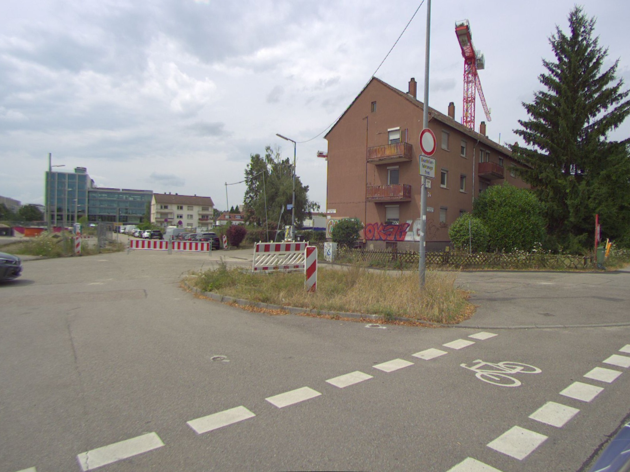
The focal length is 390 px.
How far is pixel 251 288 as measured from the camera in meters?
9.53

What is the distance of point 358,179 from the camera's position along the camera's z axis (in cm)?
3078

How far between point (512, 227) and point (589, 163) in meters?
8.39

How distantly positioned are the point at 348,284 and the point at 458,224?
1751 centimetres

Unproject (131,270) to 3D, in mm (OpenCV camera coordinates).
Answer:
(-7302, 1301, 15756)

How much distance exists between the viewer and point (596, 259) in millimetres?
16171

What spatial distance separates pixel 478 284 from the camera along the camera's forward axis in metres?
10.8

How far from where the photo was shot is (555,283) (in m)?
11.0

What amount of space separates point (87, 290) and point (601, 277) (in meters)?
15.9

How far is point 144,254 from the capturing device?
83.1 ft

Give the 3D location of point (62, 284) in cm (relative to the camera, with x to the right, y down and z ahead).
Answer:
(-741, 136, 1166)

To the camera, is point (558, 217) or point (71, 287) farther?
point (558, 217)

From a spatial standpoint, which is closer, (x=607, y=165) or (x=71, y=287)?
(x=71, y=287)

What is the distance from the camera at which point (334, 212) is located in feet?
107

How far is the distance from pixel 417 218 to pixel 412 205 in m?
1.01

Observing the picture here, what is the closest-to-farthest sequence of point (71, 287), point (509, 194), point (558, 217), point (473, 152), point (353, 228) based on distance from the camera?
point (71, 287) → point (353, 228) → point (509, 194) → point (558, 217) → point (473, 152)

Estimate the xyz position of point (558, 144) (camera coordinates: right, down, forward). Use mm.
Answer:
(17849, -6446, 28171)

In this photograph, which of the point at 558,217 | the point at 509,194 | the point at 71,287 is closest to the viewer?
the point at 71,287

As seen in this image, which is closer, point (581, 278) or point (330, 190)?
point (581, 278)

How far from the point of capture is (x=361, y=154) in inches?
1204

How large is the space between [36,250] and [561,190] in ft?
118

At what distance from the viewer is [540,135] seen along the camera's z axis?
1086 inches

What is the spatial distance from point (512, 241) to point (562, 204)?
19.6 feet
